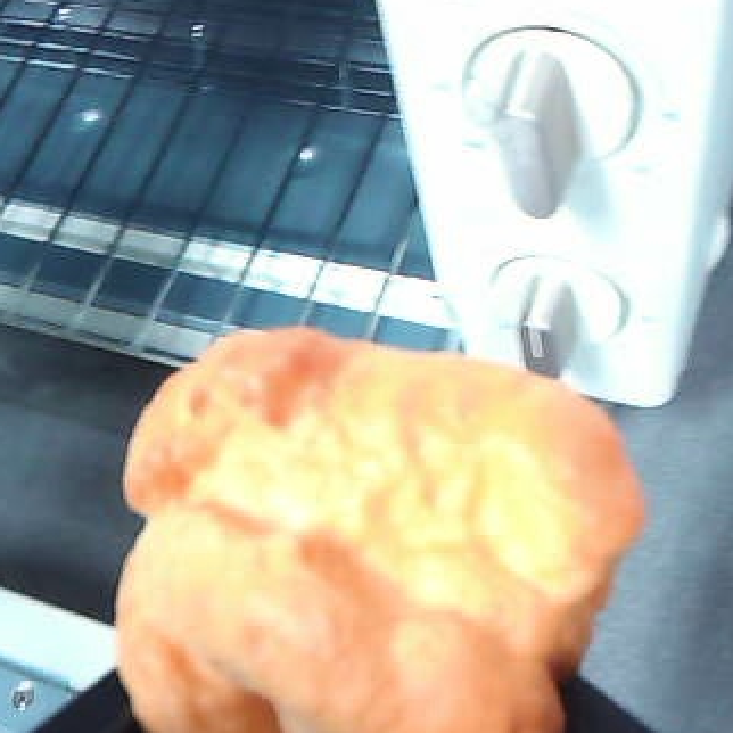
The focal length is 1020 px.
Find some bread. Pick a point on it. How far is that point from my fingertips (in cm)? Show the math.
Where the fingertips would meet: at (342, 668), depth ~ 12.3 cm
Bread: at (376, 586), depth ~ 8.7 cm
Ahead = object depth - fingertip depth = 8.7 - 12.3 = -3.6 cm
Right of the fingertips ~ 0.3 cm
Down from the fingertips ~ -1.6 cm
Straight-line distance = sqrt(ahead**2 + right**2 + down**2) = sqrt((-3.6)**2 + 0.3**2 + (-1.6)**2) = 4.0 cm
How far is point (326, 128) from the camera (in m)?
0.42
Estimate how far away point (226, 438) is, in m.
0.10
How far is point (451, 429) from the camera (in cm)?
9.3
